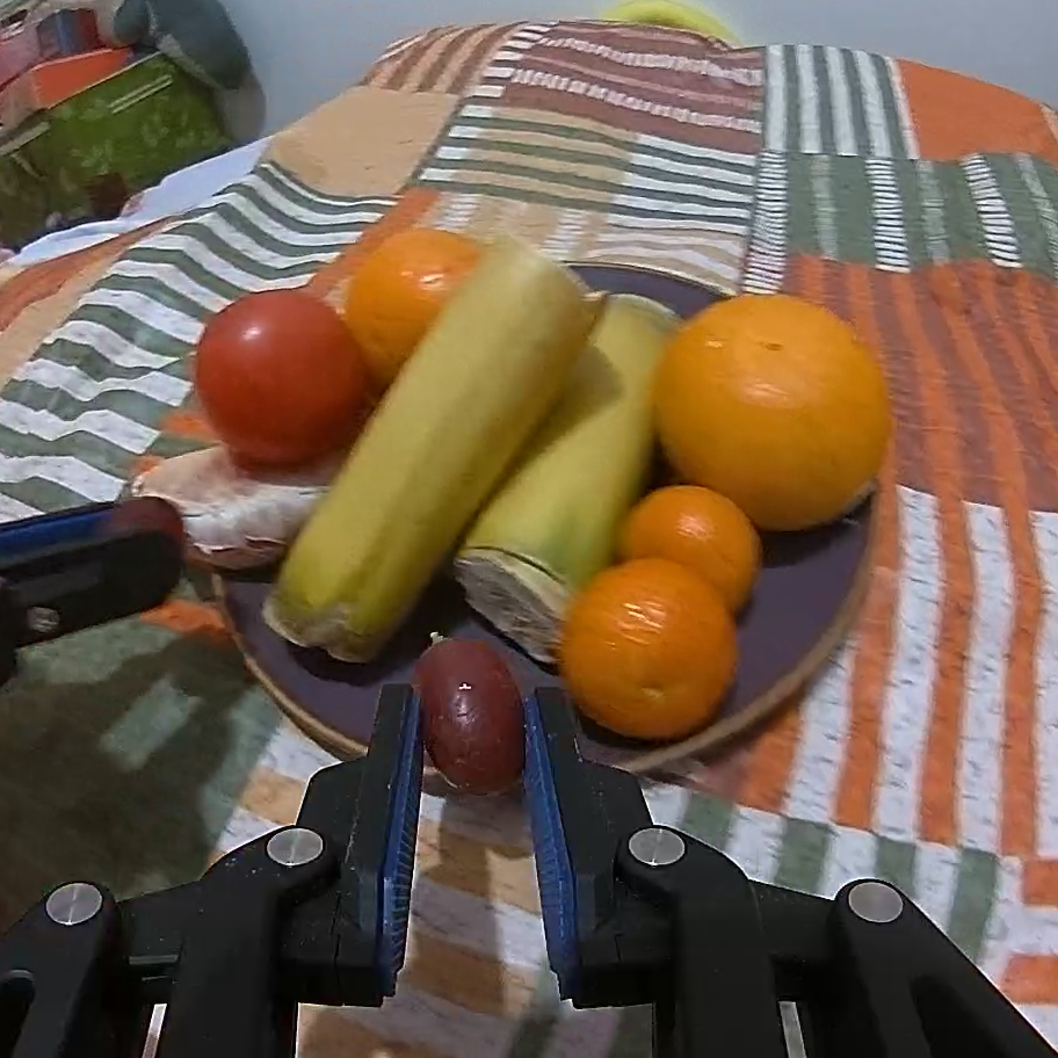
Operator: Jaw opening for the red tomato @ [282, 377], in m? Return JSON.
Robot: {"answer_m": 0.044}
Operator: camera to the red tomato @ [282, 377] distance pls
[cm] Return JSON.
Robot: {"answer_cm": 17.6}
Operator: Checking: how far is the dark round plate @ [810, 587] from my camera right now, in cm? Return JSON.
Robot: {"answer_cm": 16.2}
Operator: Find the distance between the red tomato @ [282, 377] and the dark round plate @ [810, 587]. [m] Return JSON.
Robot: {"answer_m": 0.143}
